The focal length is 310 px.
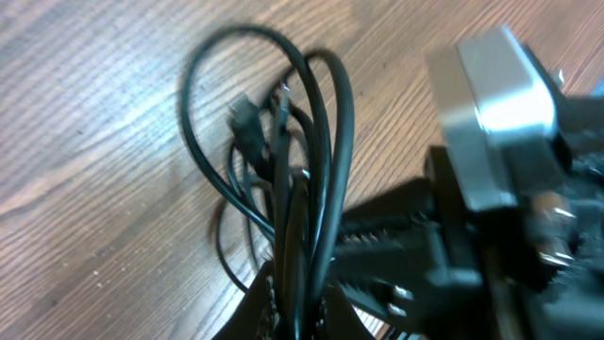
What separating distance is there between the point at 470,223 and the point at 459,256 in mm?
16

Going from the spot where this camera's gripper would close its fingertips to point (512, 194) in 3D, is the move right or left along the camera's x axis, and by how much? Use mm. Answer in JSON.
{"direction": "right", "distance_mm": 55}

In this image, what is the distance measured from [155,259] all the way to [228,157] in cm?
11.2

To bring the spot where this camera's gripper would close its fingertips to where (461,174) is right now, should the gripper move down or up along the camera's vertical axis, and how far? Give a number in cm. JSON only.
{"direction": "up", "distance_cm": 3.3}

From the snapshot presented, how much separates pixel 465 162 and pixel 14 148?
30.2 centimetres

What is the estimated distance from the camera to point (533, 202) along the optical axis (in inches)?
3.01

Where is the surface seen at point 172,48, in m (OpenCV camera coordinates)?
(-0.118, -0.109, 0.274)

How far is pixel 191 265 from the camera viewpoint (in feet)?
0.928

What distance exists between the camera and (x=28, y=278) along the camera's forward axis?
0.234m

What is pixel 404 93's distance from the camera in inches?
15.05

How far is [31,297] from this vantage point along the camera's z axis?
9.27 inches

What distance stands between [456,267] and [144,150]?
254mm

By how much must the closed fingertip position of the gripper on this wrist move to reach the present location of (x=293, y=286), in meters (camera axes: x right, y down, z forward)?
(-0.002, -0.004, -0.018)

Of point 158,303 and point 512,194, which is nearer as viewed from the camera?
point 512,194

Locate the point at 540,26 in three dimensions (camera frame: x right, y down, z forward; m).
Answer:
(0.389, -0.235, 0.497)

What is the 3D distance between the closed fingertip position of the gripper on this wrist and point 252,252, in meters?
0.222

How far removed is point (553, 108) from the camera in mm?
70

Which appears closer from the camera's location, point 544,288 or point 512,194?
point 512,194

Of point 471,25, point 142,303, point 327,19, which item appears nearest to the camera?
point 142,303

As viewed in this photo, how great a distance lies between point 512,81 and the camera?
0.074 m

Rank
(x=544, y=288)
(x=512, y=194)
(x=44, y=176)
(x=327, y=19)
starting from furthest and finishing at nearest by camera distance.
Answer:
(x=327, y=19)
(x=44, y=176)
(x=544, y=288)
(x=512, y=194)

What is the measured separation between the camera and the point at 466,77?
8.3 centimetres

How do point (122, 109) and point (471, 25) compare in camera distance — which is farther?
point (471, 25)

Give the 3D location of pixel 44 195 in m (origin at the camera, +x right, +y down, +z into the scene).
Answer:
(-0.203, 0.020, 0.238)

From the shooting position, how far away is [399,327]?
14.5cm
